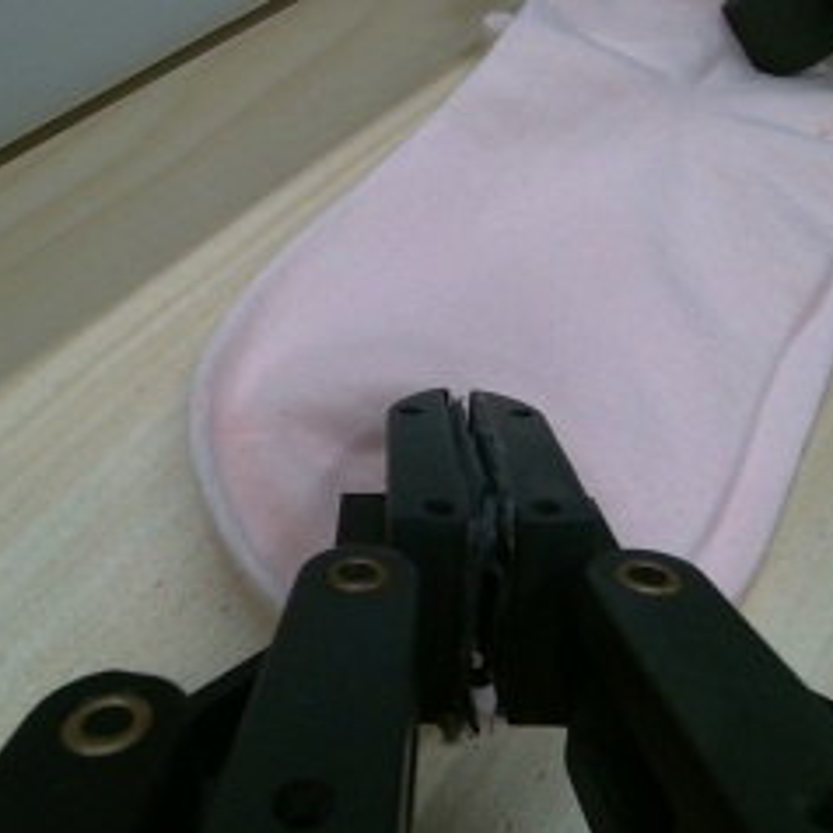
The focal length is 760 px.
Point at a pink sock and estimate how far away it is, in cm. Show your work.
Location: (593, 253)
Opposite edges: (324, 221), (804, 444)
Span in pixels = √((804 - 324)² + (444 - 221)²) = 529 px
True span ≈ 9.2 cm
Depth = focal length · true span / span in pixels = 760 · 9.2 / 529 = 13.2 cm
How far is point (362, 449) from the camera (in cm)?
10.8
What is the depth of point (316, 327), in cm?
11.8
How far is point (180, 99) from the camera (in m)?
0.163
